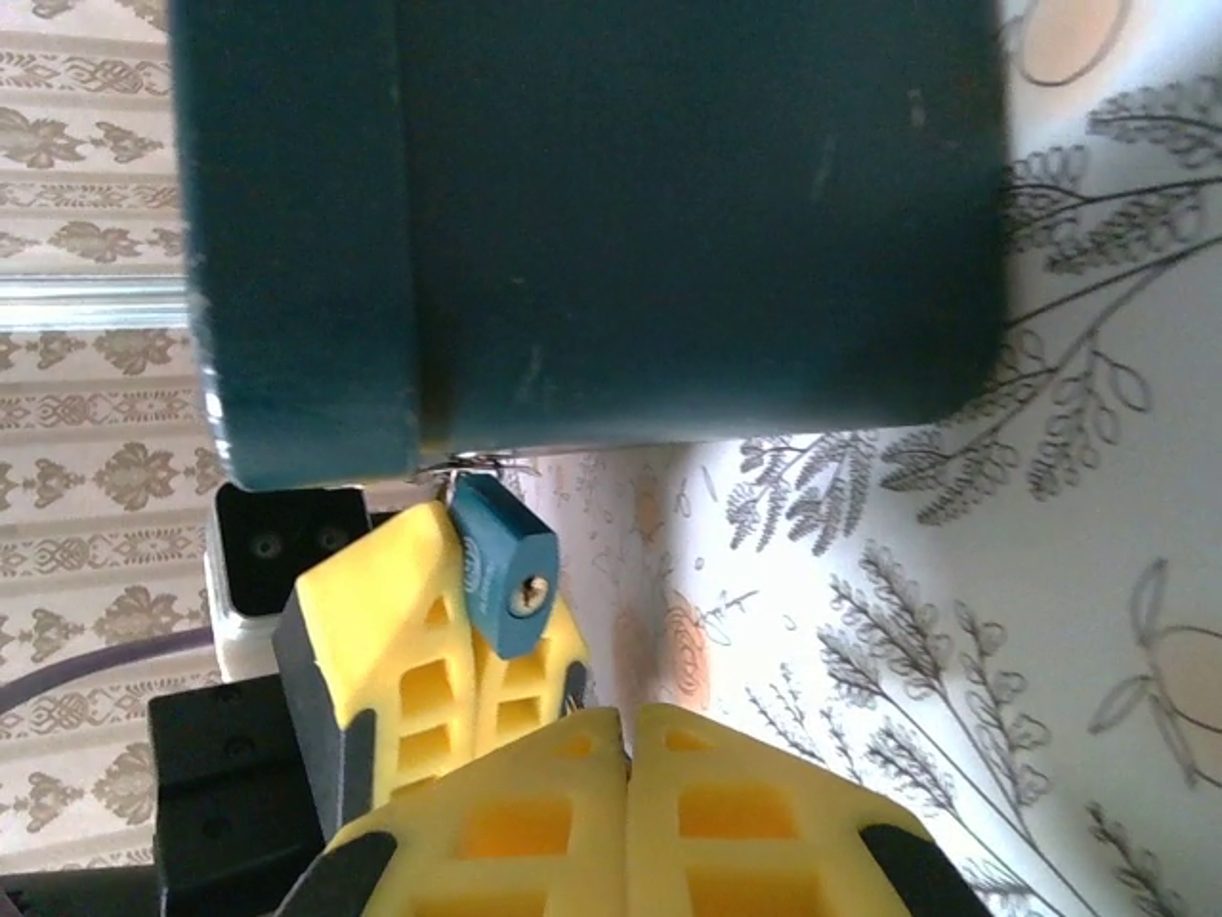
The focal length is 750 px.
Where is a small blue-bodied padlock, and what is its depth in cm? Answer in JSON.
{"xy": [510, 549], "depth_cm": 12.4}
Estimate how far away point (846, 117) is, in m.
0.07
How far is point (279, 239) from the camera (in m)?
0.06
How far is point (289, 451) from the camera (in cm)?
6.9
